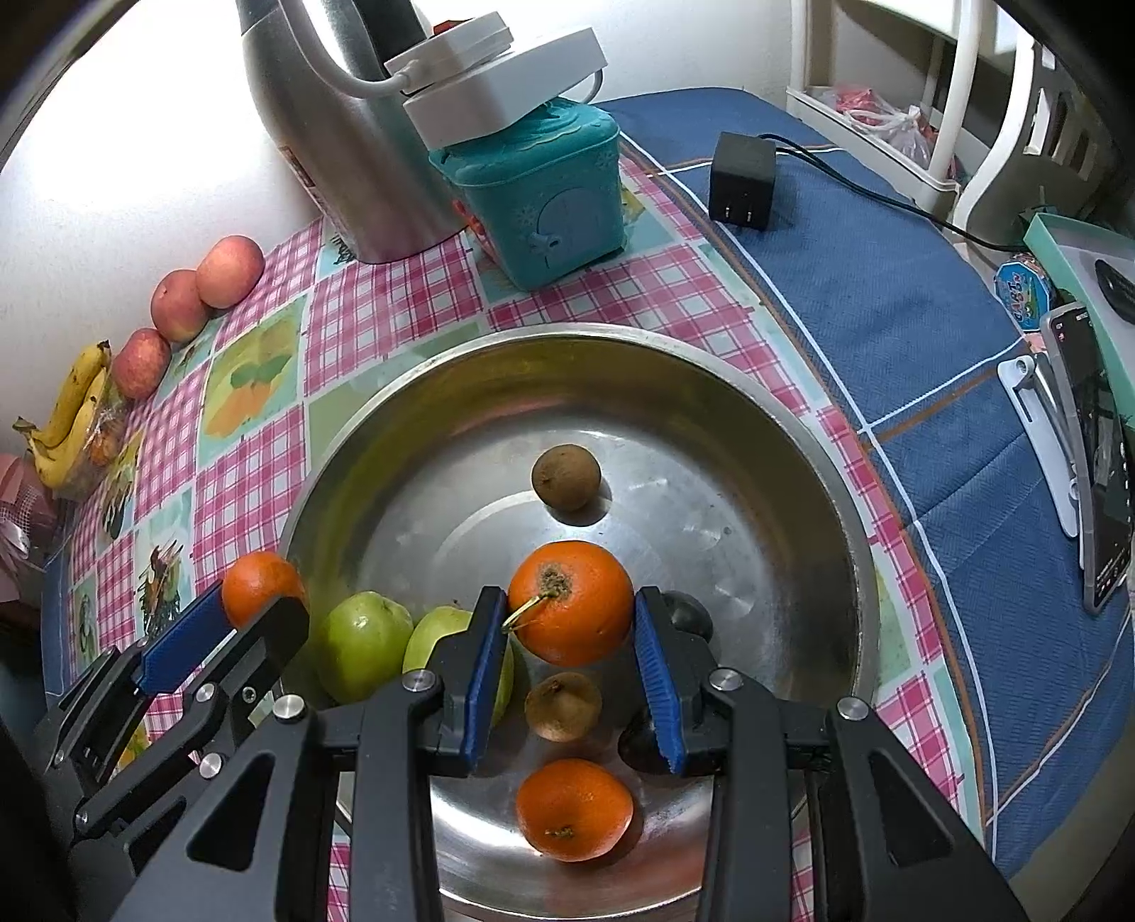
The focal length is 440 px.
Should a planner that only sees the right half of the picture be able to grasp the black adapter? yes
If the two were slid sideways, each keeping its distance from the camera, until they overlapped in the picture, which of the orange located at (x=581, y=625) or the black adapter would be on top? the orange
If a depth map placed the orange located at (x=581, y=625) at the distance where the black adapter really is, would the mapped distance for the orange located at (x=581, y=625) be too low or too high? too high
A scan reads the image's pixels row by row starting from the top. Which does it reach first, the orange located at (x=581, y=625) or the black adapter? the black adapter
